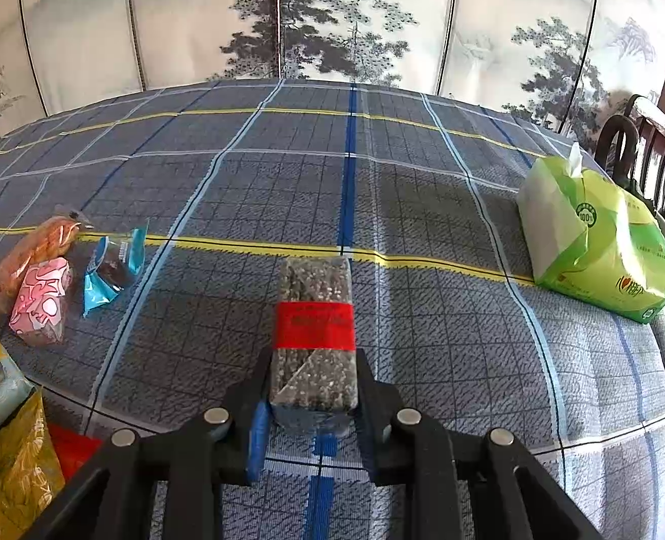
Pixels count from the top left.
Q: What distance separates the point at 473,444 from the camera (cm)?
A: 7.0 centimeters
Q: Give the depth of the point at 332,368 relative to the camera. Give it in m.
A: 0.092 meters
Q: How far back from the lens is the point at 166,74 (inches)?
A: 30.0 inches
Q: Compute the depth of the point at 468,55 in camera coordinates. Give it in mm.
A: 720 millimeters
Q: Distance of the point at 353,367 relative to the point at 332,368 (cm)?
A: 0.6 centimeters
